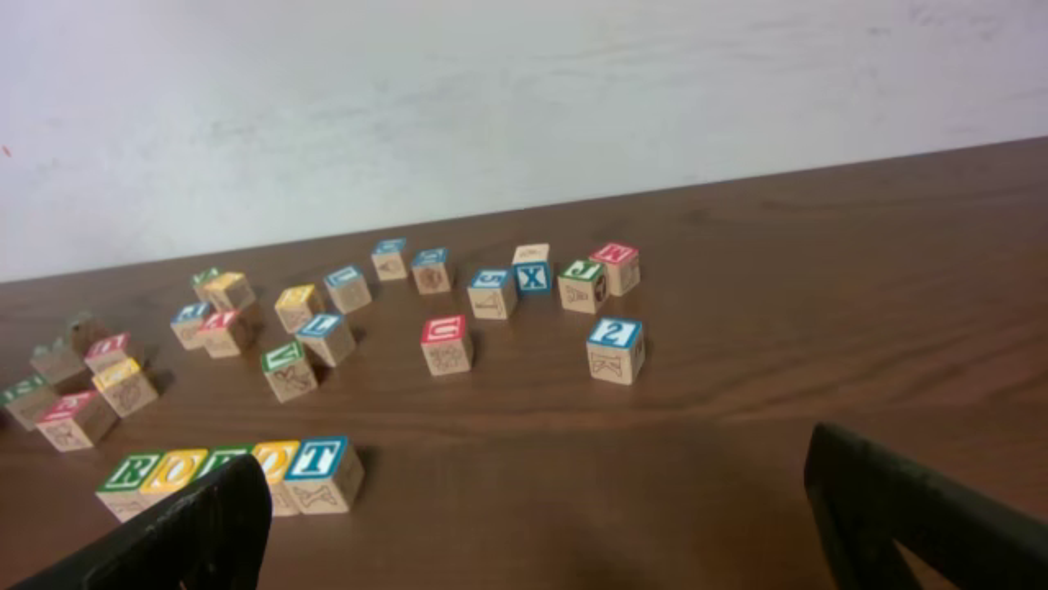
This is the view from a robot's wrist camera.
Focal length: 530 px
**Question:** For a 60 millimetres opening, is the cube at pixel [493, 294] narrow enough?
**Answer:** yes

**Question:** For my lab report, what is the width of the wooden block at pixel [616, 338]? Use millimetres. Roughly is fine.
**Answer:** 36 millimetres

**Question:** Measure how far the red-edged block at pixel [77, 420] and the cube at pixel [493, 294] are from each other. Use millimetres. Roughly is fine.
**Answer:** 317 millimetres

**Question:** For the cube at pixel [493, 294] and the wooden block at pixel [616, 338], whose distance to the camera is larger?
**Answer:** the cube

